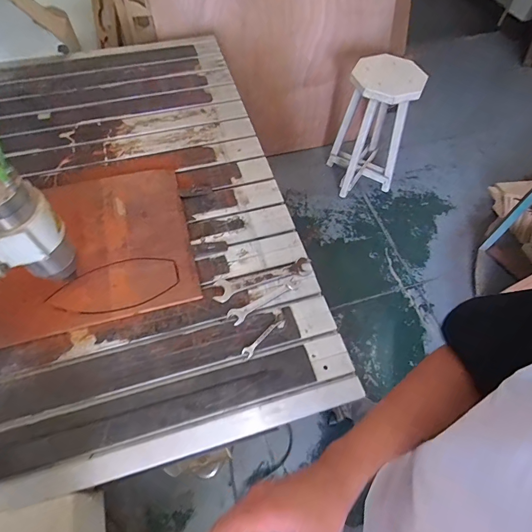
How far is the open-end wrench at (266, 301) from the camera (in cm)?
84.1
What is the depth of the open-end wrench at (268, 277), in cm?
86.5
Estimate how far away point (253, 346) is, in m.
0.790
